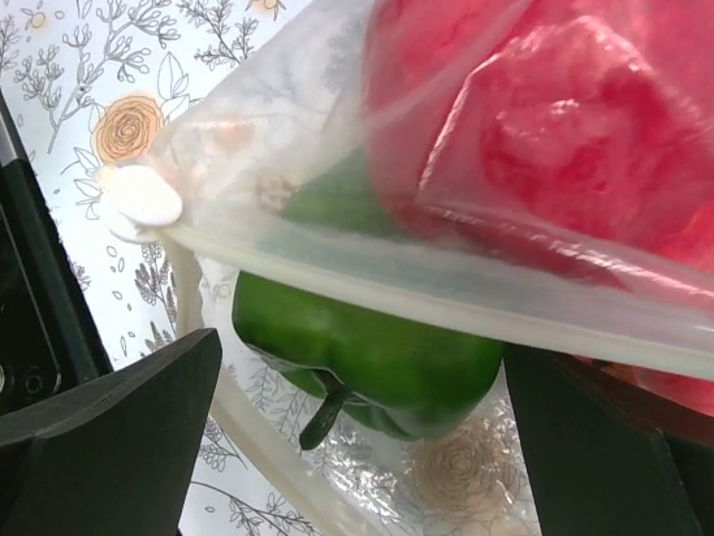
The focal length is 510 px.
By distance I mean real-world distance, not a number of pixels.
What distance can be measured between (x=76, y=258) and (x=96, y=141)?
2.34 inches

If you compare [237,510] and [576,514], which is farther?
[237,510]

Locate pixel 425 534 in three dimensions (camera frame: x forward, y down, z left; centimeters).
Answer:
(18.5, 9.8, -2.5)

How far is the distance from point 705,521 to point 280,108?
0.665ft

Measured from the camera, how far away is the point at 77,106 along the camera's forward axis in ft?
0.86

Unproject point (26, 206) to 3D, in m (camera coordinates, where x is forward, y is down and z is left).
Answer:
(0.254, -0.031, 0.164)

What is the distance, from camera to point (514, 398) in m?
0.14

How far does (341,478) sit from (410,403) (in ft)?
0.27

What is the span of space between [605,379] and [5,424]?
108 mm

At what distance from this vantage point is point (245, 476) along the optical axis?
20.5cm

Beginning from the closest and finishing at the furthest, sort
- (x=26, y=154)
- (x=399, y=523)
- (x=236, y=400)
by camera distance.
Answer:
(x=399, y=523) → (x=236, y=400) → (x=26, y=154)

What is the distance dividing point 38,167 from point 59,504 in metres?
0.24

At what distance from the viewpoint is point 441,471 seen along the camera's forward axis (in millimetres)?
188

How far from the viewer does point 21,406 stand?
230 mm

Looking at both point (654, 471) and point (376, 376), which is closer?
point (654, 471)

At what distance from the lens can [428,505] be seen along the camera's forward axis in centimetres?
18.7

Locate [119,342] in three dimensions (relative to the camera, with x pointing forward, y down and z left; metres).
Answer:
(0.231, 0.034, 0.107)

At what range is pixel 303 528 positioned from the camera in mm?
196

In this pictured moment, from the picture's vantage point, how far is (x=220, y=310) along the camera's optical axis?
0.22 meters

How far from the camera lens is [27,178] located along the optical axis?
258 mm

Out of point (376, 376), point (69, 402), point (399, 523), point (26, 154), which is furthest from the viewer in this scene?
point (26, 154)

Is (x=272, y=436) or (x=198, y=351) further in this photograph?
(x=272, y=436)

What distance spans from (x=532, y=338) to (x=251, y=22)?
0.21 meters
